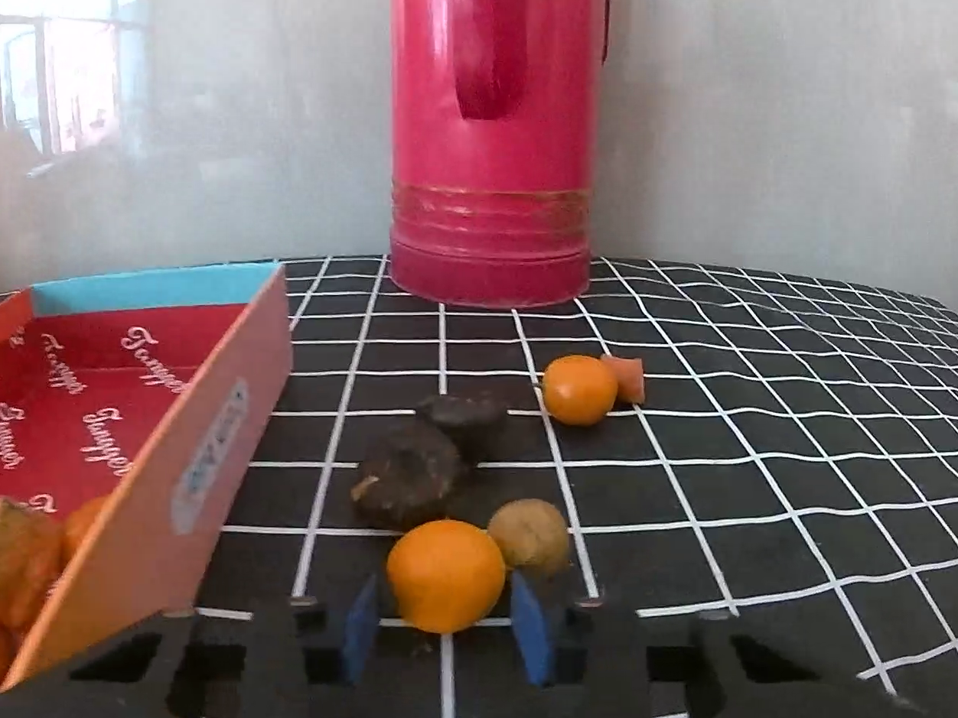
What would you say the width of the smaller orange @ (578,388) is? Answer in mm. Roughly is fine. ~33mm
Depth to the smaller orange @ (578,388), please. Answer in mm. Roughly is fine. ~234mm
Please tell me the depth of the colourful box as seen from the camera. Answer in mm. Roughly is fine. ~266mm
